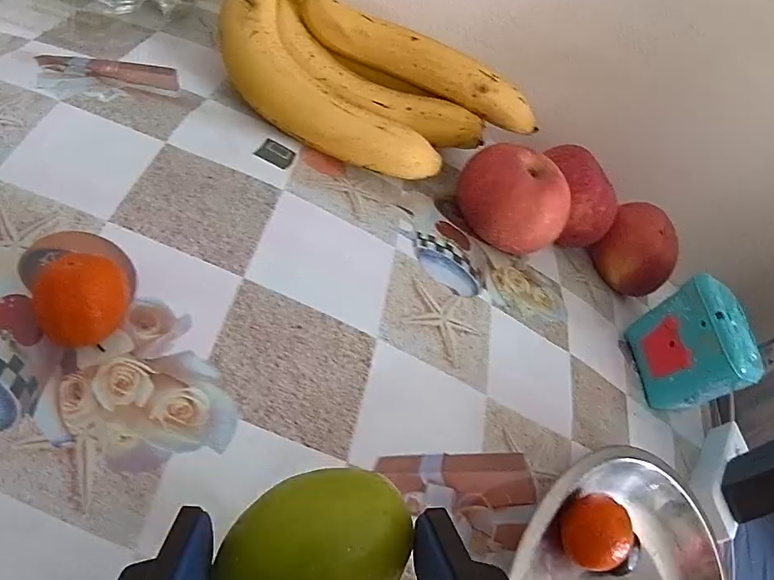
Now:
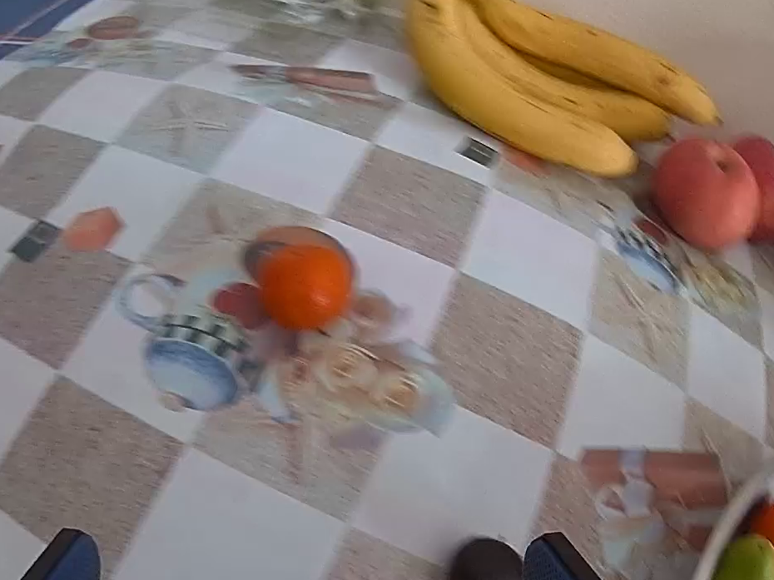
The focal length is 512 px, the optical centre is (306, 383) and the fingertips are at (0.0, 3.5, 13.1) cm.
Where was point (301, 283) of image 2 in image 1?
[75, 294]
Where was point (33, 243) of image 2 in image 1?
out of view
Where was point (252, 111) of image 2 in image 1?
[47, 106]
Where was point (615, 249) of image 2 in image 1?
[413, 253]
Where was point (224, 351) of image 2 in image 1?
out of view
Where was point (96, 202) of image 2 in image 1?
out of view
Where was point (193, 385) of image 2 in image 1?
out of view
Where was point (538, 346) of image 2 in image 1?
[327, 355]
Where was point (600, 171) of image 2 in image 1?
[402, 175]
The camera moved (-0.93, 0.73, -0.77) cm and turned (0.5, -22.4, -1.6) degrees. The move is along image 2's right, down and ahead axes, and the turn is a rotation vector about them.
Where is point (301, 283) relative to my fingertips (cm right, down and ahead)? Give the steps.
Same point in image 1: (75, 294)
Lens distortion: too large to triangulate
Depth by eye ~ 18.7 cm
Right of the camera = (x - centre x) * depth / focal length = (301 - 306) * 18.7 / 512 = -0.2 cm
Down from the camera = (y - centre y) * depth / focal length = (283 - 383) * 18.7 / 512 = -3.7 cm
Offset = (right, down, depth) - fingertips = (-0.2, -3.7, 18.7) - (0.0, 3.5, 13.1) = (-0.2, -7.2, 5.6) cm
Is that point where the fingertips would close? no
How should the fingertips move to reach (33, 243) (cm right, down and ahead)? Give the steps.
Same point in image 1: out of view, so can't triangulate
Depth by eye ~ 22.6 cm
Right of the camera ~ -13.9 cm
Down from the camera ~ -7.1 cm
Offset = (right, down, depth) - fingertips = (-13.9, -7.1, 22.6) - (0.0, 3.5, 13.1) = (-13.9, -10.6, 9.5) cm
Is that point where the fingertips would close? no
